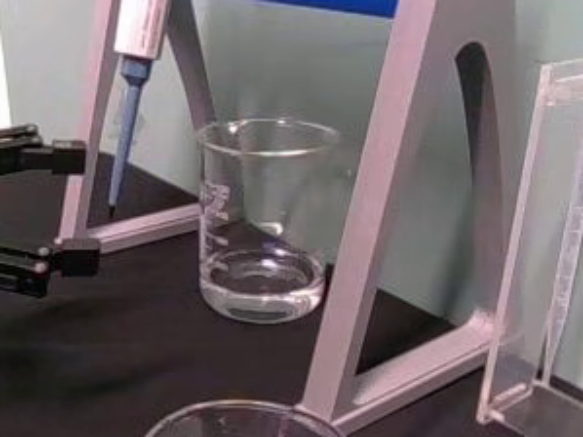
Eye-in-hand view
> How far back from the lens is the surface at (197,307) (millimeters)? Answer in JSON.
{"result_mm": 523}
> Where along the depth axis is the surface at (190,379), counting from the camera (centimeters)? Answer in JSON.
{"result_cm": 44}
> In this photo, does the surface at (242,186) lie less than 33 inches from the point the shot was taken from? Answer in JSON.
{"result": true}
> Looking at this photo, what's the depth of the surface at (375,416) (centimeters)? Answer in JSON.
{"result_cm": 41}
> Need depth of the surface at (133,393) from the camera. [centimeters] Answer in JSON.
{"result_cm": 42}
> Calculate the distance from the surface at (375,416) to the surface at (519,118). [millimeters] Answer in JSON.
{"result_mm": 184}
